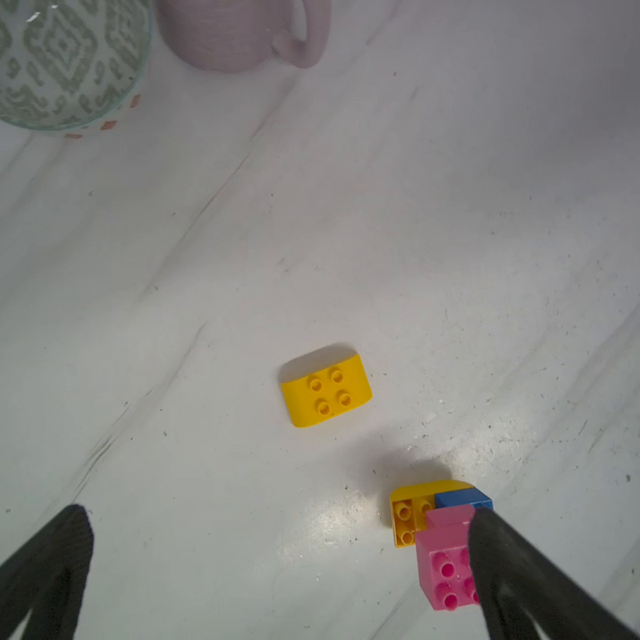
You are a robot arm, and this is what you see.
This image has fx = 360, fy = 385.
Is the lilac mug positioned less than 0.4 meters from the arm's fingertips?
A) Yes
B) No
A
What distance lies between the patterned bowl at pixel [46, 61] and the tips of the gripper?
A) 0.100 meters
B) 0.172 meters
C) 0.293 meters
C
